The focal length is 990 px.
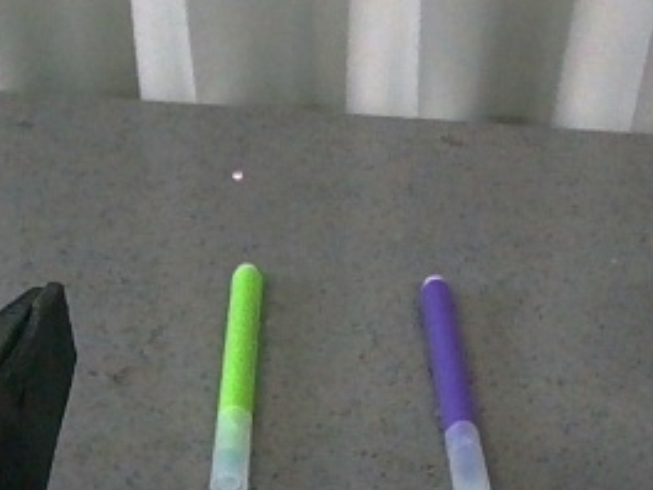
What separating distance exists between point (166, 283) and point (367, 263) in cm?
10.8

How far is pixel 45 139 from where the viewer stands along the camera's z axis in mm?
643

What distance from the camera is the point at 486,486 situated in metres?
0.423

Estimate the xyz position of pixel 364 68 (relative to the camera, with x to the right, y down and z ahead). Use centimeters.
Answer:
(2.6, -11.8, 65.0)

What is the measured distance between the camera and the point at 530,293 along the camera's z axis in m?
0.527

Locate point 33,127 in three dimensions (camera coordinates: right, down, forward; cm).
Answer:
(-19.2, -7.8, 65.3)

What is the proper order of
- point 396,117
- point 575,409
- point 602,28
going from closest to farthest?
point 575,409
point 602,28
point 396,117

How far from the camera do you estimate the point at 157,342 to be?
0.498m

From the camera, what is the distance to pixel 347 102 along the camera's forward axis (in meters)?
0.686

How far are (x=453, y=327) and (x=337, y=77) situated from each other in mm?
256

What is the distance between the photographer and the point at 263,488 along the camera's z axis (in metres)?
0.430

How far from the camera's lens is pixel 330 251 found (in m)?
0.553

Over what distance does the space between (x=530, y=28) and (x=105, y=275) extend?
0.321m

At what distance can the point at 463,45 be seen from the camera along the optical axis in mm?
629

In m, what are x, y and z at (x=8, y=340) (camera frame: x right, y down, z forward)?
(-0.028, 0.008, 0.090)

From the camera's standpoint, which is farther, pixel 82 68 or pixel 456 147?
pixel 82 68

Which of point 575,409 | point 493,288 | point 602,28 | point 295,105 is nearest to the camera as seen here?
point 575,409

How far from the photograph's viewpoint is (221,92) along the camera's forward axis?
681 mm

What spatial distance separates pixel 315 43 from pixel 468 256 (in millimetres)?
215

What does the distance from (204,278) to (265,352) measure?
0.065 m

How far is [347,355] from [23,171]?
0.250 metres

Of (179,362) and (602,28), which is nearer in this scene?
(179,362)
